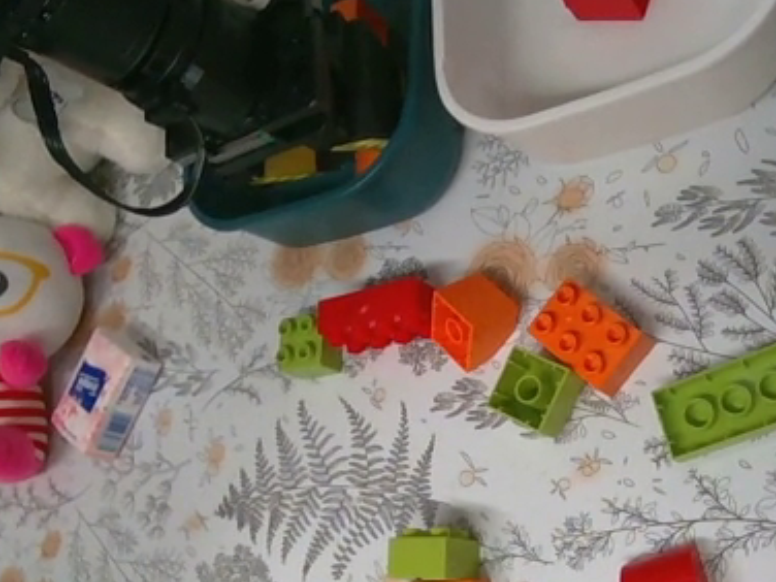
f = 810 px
<question>If sunlight bounced off a mirror at the green brick at column 762, row 391 and landed on the orange brick at column 587, row 337, which way in the frame would the reflected light travel, right or left?</question>
<answer>left</answer>
<question>If a reach ended at the orange brick at column 587, row 337 instead of the green brick at column 762, row 391, which way must the arm go to fix it, right or left?</question>
<answer>right</answer>
